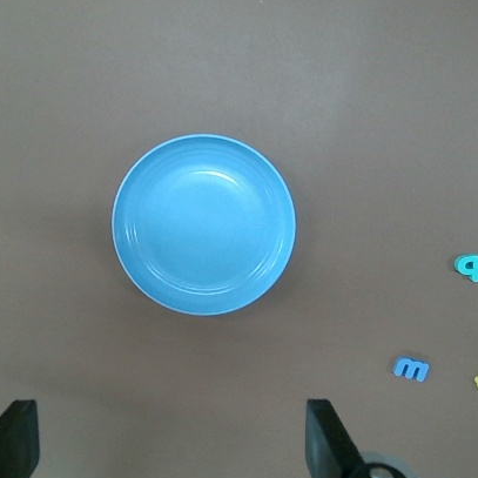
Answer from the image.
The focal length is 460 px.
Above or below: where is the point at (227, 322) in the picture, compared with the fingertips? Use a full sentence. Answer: In the picture, the point at (227, 322) is above the fingertips.
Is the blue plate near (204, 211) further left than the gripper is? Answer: No
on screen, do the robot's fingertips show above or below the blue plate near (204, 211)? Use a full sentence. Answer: In the camera image, the robot's fingertips are below the blue plate near (204, 211).
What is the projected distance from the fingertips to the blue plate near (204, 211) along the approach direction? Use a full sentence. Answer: Moving straight along its axis, the tool tip reaches the level of the blue plate near (204, 211) after 35 centimeters.
